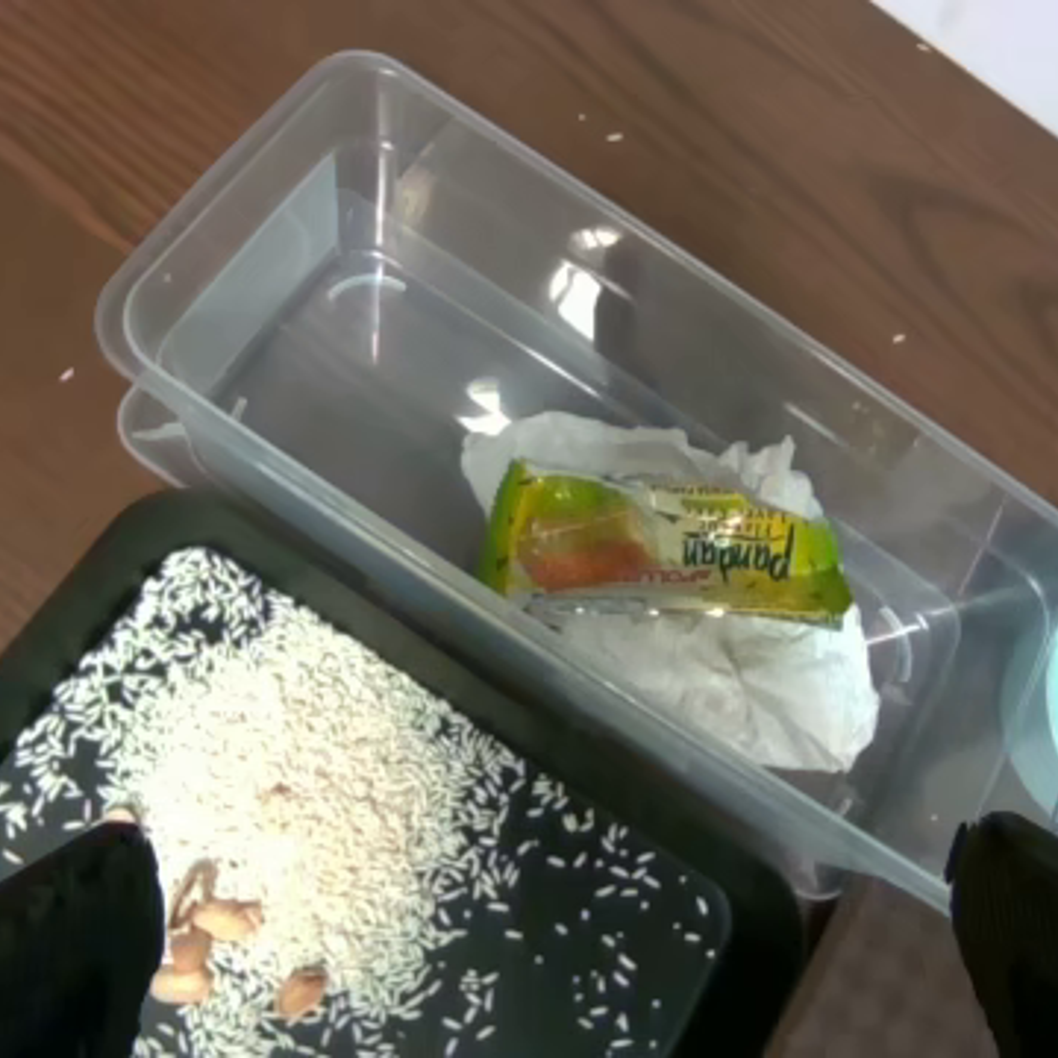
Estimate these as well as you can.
[request] Is the wrapper at (668, 551) too wide to go between the gripper's fingers at their full opening of 4 in? Write 1 for yes and 0 for no.
[reply] 0
[request] If we moved the napkin at (762, 662) instead of the camera, which way sideways would it need to go to be horizontally centred in the photo?
[reply] left
